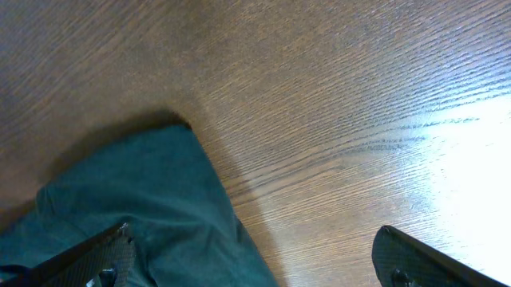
The left/right displacement of the bright glare at 472,151 relative to the tool tip is 16.0 centimetres right.
Looking down the gripper's axis, the fingertips are behind the bright glare at 472,151 by 9.7 centimetres.
